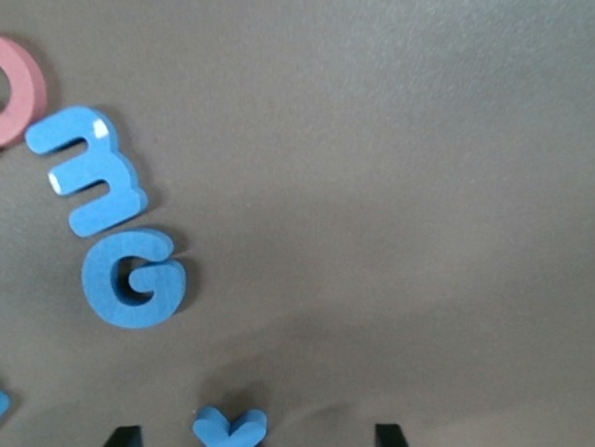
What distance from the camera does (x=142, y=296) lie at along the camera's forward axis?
167mm

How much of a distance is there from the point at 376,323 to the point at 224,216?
0.061 metres

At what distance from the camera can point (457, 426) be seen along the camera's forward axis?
6.93 inches

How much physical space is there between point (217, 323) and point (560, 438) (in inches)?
4.94

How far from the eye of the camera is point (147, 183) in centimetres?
16.4

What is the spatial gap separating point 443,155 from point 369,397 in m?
0.084

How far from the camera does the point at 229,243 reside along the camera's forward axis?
0.548ft

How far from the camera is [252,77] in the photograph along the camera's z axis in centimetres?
15.9

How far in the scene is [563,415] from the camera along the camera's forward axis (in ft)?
0.575

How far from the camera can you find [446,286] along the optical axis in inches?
6.64

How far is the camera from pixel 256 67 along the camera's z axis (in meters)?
0.159

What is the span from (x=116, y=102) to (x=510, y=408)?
16.4cm

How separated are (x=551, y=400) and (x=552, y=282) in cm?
4.2

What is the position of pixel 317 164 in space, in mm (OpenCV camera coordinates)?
(6, -18, 163)

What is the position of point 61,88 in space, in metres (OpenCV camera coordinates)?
(-0.072, -0.041, 0.160)

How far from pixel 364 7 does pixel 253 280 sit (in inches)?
3.52

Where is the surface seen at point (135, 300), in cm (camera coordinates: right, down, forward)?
(-5.2, 2.5, 16.5)

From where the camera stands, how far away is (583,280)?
16.8 centimetres
